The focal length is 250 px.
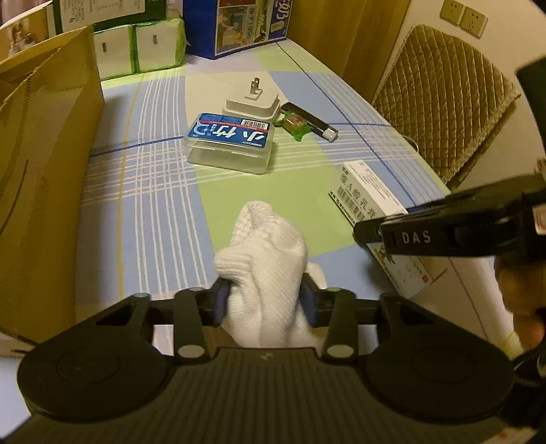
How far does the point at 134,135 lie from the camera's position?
0.859ft

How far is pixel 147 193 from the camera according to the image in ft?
0.708

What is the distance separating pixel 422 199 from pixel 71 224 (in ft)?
1.202

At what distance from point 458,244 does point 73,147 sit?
0.961ft

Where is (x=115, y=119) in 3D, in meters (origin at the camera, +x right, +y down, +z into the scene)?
(-0.200, -0.129, 0.277)

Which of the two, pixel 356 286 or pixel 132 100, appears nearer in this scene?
pixel 356 286

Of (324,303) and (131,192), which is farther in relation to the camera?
(131,192)

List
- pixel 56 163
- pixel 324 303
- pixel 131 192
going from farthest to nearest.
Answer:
pixel 131 192, pixel 56 163, pixel 324 303

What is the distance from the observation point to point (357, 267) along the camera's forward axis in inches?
7.83

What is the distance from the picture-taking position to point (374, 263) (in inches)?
8.04

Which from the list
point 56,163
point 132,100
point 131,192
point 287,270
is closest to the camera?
point 287,270

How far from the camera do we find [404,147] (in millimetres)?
329

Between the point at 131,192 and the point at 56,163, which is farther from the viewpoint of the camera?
the point at 131,192

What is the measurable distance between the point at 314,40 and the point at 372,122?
18.99 inches

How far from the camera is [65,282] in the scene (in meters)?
0.137

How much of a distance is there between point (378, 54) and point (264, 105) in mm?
787

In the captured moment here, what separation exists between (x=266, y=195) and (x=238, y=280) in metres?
0.120

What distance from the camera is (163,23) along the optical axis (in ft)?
0.994

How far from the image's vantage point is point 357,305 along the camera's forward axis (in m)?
0.089

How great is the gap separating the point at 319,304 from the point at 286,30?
68.4 centimetres

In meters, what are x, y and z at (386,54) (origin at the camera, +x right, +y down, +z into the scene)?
(0.455, -0.617, 0.746)

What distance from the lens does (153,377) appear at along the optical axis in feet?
0.153

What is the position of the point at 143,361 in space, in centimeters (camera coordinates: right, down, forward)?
(-3.1, 3.7, 5.1)
